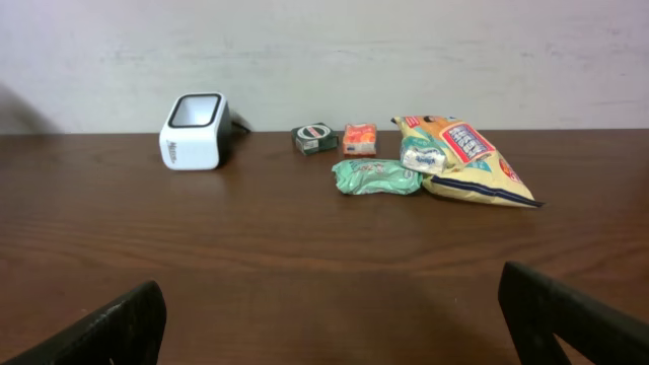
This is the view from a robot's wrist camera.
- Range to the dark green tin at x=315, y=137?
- 52.1 cm, roughly.
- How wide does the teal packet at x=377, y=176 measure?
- Approximately 4.1 cm.
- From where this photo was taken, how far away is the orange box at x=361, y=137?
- It's 50.3 cm away.
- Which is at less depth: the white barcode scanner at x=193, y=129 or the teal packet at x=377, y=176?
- The closer one is the teal packet.
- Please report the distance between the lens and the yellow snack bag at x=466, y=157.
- Maybe 41.1 cm.
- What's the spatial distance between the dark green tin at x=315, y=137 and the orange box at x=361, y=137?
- The distance is about 7.2 cm.
